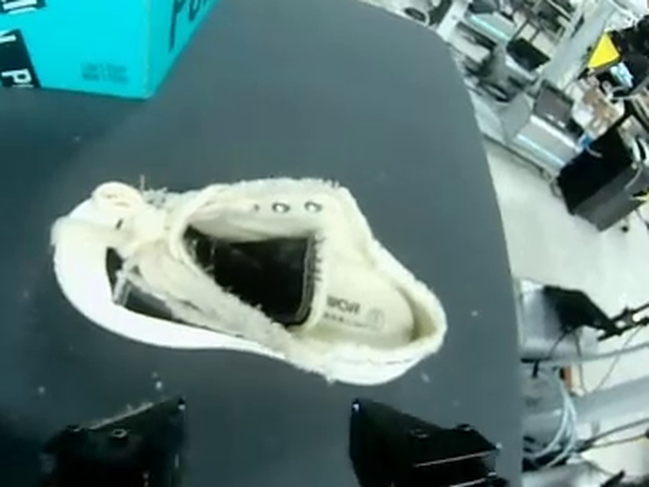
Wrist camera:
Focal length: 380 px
<question>Out of the shoe at (247, 278) and the spot at (563, 233), which is closer in?</question>
<answer>The shoe at (247, 278).</answer>
<question>Check whether the distance from the camera to the spot at (74, 29) exceeds 100 mm.</question>
<answer>Yes.</answer>
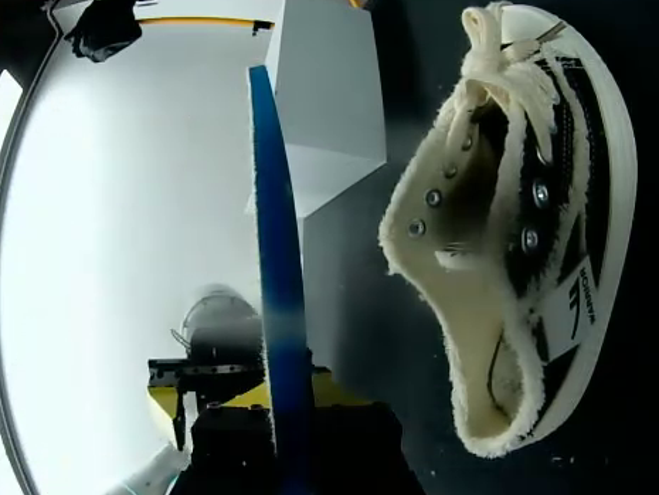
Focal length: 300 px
<question>Out of the insole at (272, 260) and the spot at (362, 287), which is closer in?</question>
<answer>The insole at (272, 260).</answer>
<question>Check whether the distance from the camera to the spot at (333, 178) exceeds 300 mm.</question>
<answer>Yes.</answer>
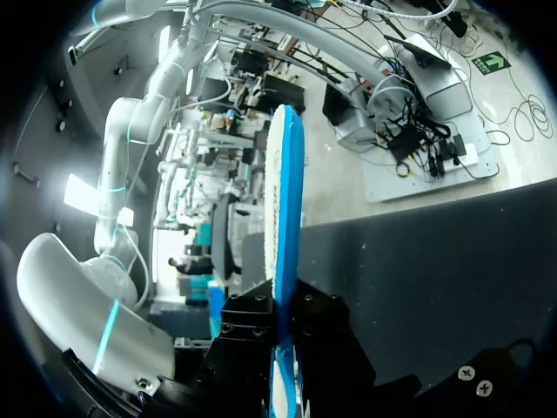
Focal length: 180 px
<question>Out of the spot at (445, 215) and the spot at (165, 186), which is closer in?</question>
<answer>The spot at (445, 215).</answer>
<question>Check whether the distance from the camera to the spot at (273, 80) exceeds 1000 mm.</question>
<answer>Yes.</answer>
